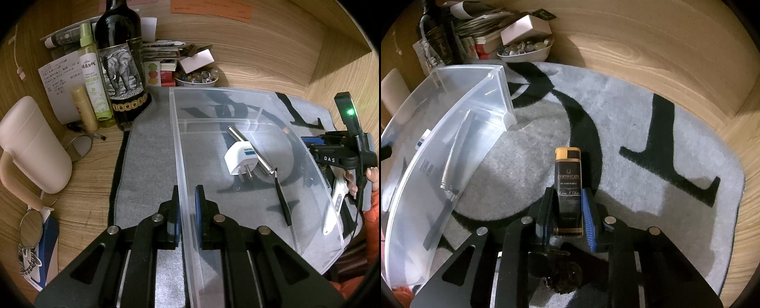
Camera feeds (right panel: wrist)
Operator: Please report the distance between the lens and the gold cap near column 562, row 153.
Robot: Around 129 mm
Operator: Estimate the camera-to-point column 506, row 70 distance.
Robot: Around 208 mm
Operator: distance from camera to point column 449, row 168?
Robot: Around 118 mm
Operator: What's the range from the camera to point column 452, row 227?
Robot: Around 102 mm
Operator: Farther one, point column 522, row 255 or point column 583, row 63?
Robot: Point column 583, row 63
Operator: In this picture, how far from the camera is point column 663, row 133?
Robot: Around 163 mm
